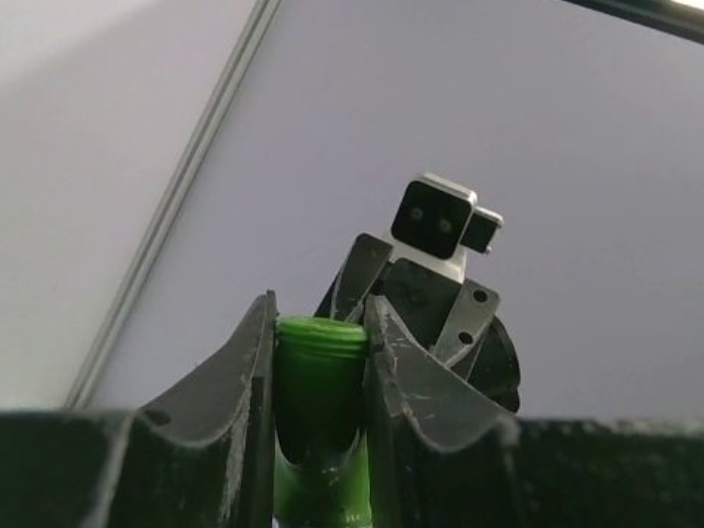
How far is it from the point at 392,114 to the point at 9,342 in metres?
0.657

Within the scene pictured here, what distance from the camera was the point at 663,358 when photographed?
30.35 inches

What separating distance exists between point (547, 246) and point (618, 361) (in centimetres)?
17.8

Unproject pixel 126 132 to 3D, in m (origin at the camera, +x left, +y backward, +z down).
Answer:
(0.331, -0.825, -0.193)

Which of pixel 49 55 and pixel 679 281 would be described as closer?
pixel 49 55

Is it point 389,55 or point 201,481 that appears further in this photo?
point 389,55

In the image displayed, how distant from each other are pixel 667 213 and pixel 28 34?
82.2 centimetres

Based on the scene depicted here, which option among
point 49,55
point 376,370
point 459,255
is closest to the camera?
point 376,370

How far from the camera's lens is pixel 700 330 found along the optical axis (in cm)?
76.2

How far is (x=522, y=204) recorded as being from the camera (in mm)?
829

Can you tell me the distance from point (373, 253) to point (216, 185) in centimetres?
69.9

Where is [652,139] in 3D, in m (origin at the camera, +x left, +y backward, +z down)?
(-0.410, -0.788, -0.170)

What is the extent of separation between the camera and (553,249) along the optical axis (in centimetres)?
81.5

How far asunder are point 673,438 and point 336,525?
10.4 cm

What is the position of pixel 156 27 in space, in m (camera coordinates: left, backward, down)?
(0.274, -0.778, -0.330)

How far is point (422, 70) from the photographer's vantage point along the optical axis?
882mm

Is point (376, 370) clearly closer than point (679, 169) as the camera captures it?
Yes

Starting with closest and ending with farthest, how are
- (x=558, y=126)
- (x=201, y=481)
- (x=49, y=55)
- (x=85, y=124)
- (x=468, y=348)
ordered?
(x=201, y=481) → (x=468, y=348) → (x=49, y=55) → (x=85, y=124) → (x=558, y=126)

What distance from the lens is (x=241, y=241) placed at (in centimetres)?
94.8

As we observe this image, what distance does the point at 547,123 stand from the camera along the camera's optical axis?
2.713ft

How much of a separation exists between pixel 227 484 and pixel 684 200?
0.851 metres

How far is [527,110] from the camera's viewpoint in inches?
32.89

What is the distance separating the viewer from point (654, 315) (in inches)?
30.57
